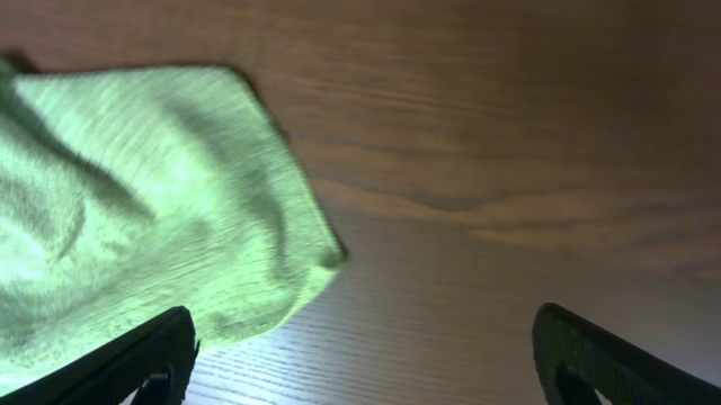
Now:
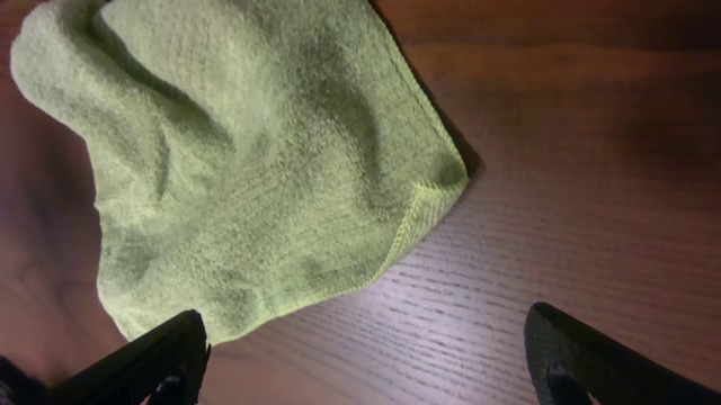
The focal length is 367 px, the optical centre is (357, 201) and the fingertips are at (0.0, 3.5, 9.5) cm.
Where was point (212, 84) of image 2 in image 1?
[146, 175]
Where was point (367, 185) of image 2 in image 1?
[276, 263]
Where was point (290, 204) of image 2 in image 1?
[213, 274]
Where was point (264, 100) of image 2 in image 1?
[208, 201]
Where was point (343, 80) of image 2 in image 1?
[266, 194]
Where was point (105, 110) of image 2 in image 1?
[12, 180]
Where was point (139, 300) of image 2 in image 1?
[21, 366]
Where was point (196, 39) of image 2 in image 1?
[144, 143]
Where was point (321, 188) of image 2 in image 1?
[239, 263]
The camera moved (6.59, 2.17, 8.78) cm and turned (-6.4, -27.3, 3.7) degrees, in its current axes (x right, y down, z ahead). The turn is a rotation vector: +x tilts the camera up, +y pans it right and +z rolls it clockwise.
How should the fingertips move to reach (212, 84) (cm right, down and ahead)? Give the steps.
Match in image 1: (146, 175)
Lens distortion: small
Corrected for the turn = (146, 175) rotated by (6.4, 27.3, -3.7) degrees = (337, 146)
Disparity in x = 337 - 212 = 125 px
Pixels from centre = 337 - 357 = -20 px
Depth = (focal length · move right - pixels from centre · move ahead) / disparity = (367 · 6.59 - (-20) · 8.78) / 125 = (2418.53 - (-175.6)) / 125 = 2594.13 / 125 = 20.8 cm
Right of the camera = (x - centre x) · depth / focal length = (212 - 357) · 20.8 / 367 = -8.2 cm
Down from the camera = (y - centre y) · depth / focal length = (84 - 201) · 20.8 / 367 = -6.6 cm
Offset = (right, down, depth) - fingertips = (-8.2, -6.6, 20.8) - (0.0, 3.5, 9.5) = (-8.2, -10.1, 11.3) cm
Is that point where the fingertips would close? no
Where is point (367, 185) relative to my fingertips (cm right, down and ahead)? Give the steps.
Match in image 1: (276, 263)
Lens distortion: small
Corrected for the turn = (276, 263) rotated by (6.4, 27.3, -3.7) degrees = (457, 221)
Disparity in x = 457 - 367 = 90 px
Pixels from centre = 457 - 357 = 100 px
Depth = (focal length · move right - pixels from centre · move ahead) / disparity = (367 · 6.59 - 100 · 8.78) / 90 = (2418.53 - 878) / 90 = 1540.53 / 90 = 17.1 cm
Right of the camera = (x - centre x) · depth / focal length = (367 - 357) · 17.1 / 367 = 0.5 cm
Down from the camera = (y - centre y) · depth / focal length = (185 - 201) · 17.1 / 367 = -0.7 cm
Offset = (right, down, depth) - fingertips = (0.5, -0.7, 17.1) - (0.0, 3.5, 9.5) = (0.5, -4.2, 7.6) cm
Is that point where the fingertips would close? no
